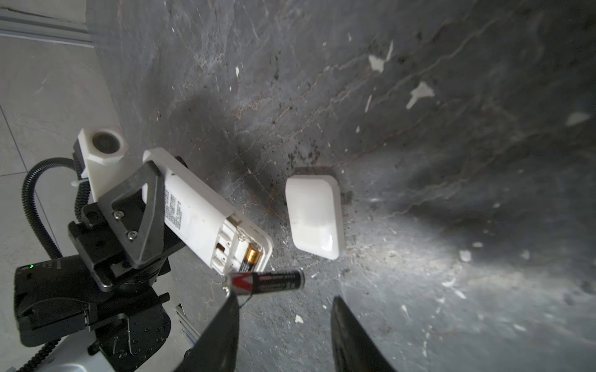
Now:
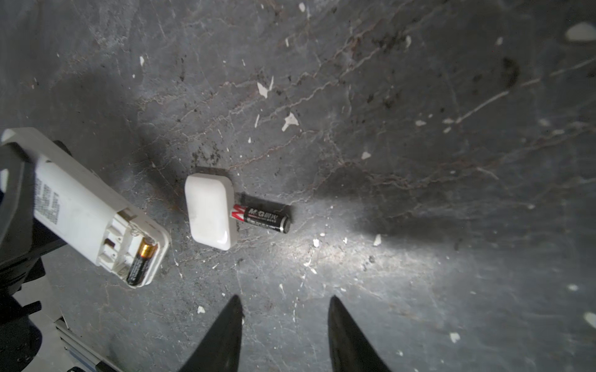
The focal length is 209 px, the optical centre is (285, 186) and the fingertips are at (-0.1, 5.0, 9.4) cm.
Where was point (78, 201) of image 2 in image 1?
[195, 209]
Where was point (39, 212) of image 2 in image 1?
[168, 218]
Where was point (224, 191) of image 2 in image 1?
[331, 192]
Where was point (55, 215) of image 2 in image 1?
[179, 221]
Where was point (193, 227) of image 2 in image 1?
[294, 232]
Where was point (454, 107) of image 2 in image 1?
out of view
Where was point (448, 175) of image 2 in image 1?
out of view
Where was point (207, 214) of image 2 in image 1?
[310, 219]
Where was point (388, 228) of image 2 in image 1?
out of view
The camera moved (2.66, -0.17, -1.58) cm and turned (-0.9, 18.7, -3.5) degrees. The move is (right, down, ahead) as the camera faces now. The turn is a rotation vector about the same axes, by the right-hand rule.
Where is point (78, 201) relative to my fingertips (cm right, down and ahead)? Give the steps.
Same point in image 1: (195, 209)
Lens distortion: small
Corrected for the turn = (195, 209) rotated by (0.9, -18.7, 3.5) degrees = (96, 201)
Shift in x = 96 − 78 = 18 px
Pixels from centre = 96 − 285 = -189 px
Depth = (focal length × move right − pixels from centre × move ahead) ÷ shift = (209 × 2.66 − (-189) × (-1.58)) ÷ 18 = (555.94 − 298.62) ÷ 18 = 257.32 ÷ 18 = 14.3 cm
Right of the camera = (x − centre x) × depth ÷ focal length = (78 − 285) × 14.3 ÷ 209 = -14.2 cm
Down from the camera = (y − centre y) × depth ÷ focal length = (201 − 186) × 14.3 ÷ 209 = 1.0 cm
Offset = (right, down, depth) − fingertips = (-14.2, 1.0, 14.3) − (-0.1, 5.0, 9.4) = (-14.1, -4.0, 4.9) cm
Would the fingertips close on that exact spot? no
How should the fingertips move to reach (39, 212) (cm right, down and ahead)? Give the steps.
Same point in image 1: (168, 218)
Lens distortion: small, but non-square pixels can throw off triangulation
Depth by eye ≈ 14.7 cm
Right of the camera ≈ -17.4 cm
Down from the camera ≈ 1.7 cm
Offset = (right, down, depth) − fingertips = (-17.4, 1.7, 14.7) − (-0.1, 5.0, 9.4) = (-17.3, -3.3, 5.3) cm
Would the fingertips close on that exact spot? no
